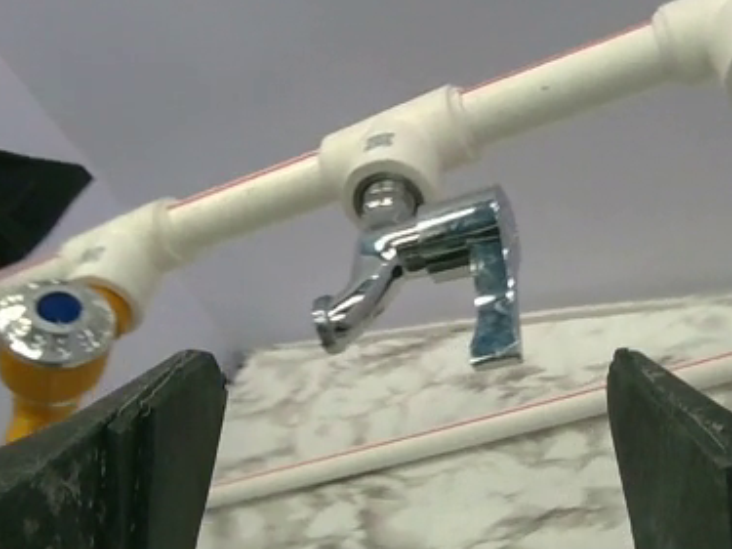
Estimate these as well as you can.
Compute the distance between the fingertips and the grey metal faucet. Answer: 10.4cm.
